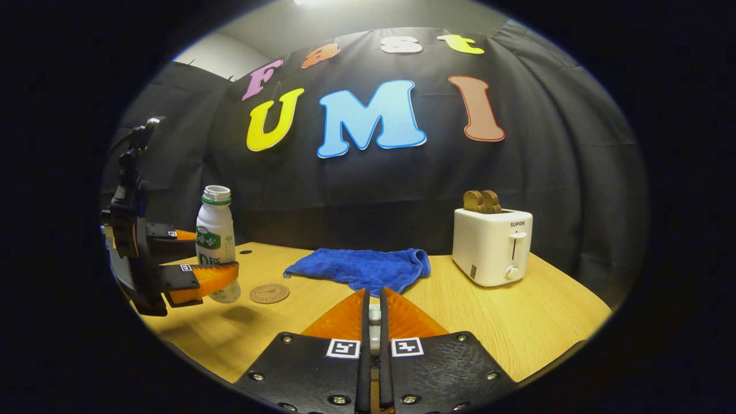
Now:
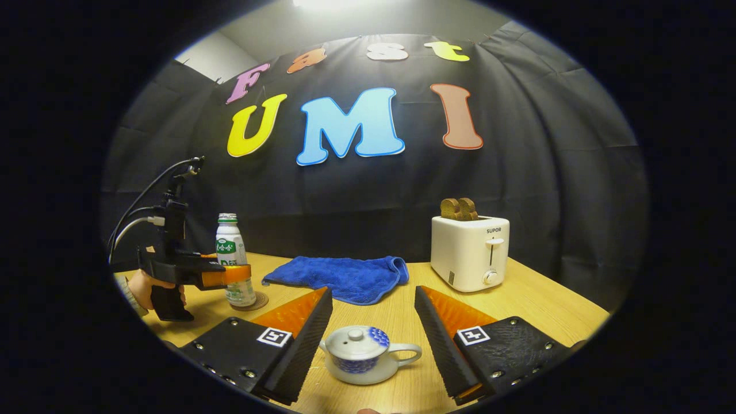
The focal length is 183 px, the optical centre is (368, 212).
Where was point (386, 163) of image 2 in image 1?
[408, 155]
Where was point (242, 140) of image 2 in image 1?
[261, 134]
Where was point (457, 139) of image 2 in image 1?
[479, 131]
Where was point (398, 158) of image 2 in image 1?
[419, 150]
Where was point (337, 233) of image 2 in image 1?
[359, 225]
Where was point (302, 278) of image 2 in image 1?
[323, 270]
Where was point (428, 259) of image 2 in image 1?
[449, 251]
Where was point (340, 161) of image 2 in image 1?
[361, 153]
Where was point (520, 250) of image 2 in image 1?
[541, 246]
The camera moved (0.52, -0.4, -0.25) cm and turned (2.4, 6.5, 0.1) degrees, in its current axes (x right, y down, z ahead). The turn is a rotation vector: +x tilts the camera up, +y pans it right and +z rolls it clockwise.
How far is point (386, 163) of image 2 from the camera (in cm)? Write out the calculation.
Match in image 1: (408, 155)
Lens distortion: too large to triangulate
Estimated depth ≈ 53.6 cm
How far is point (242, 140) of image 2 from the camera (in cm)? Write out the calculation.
Match in image 1: (261, 134)
Lens distortion: too large to triangulate
Estimated depth ≈ 60.1 cm
